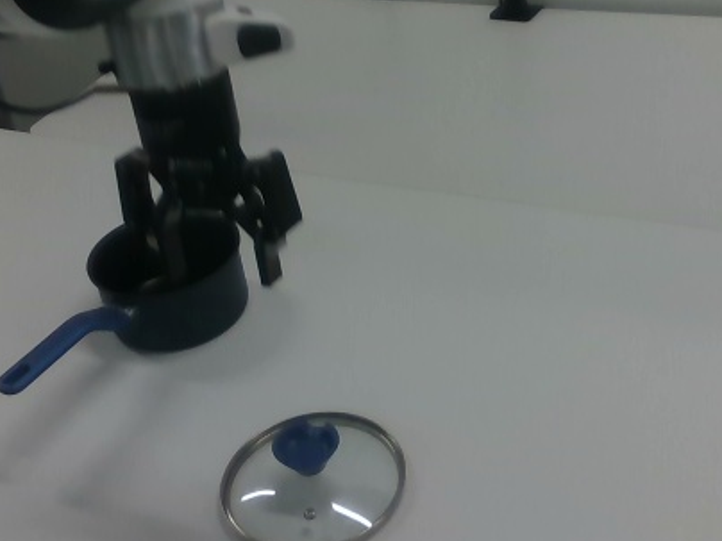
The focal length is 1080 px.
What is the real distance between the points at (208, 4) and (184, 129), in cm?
8.9
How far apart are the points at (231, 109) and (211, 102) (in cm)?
2.4
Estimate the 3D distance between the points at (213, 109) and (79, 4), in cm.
14.1
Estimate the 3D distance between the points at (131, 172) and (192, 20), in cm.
15.2
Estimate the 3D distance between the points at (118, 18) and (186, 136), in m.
0.094
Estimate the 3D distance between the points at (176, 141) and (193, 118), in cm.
2.2
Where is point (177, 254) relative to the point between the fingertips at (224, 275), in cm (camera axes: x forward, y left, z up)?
1.7, 4.0, 1.7
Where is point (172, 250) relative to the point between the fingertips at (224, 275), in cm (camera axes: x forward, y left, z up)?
1.0, 4.3, 2.0
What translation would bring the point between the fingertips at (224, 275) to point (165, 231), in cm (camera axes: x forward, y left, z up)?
0.3, 4.7, 3.5
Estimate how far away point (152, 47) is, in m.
0.742
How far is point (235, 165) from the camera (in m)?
0.797
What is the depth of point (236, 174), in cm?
79.8
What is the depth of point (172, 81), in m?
0.765
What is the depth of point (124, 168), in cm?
84.0
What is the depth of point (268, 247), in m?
0.817
